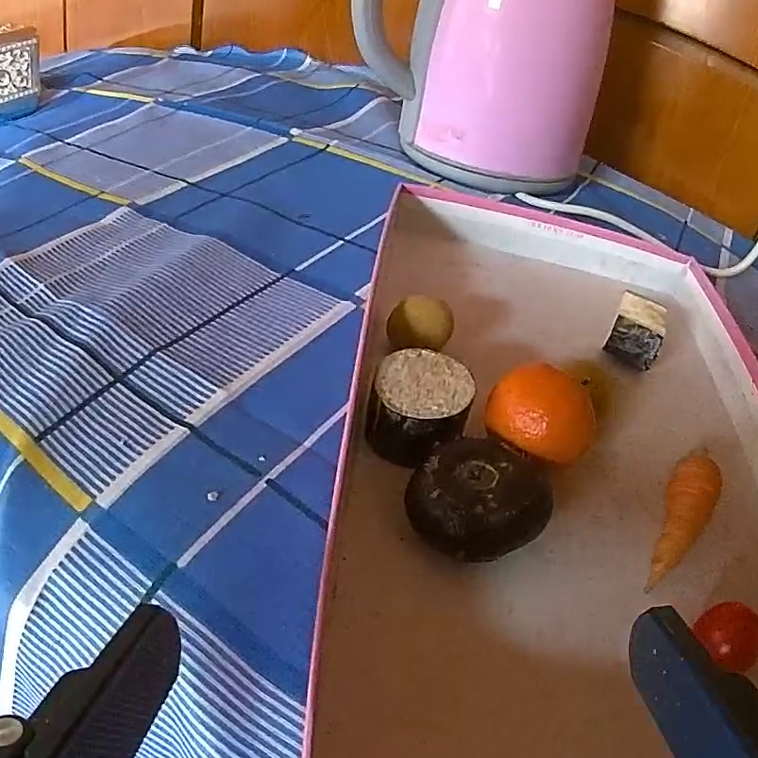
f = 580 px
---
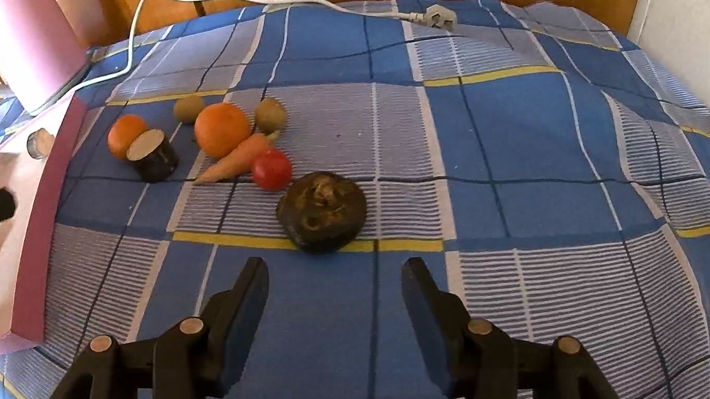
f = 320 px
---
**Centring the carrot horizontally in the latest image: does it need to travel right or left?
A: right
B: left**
A

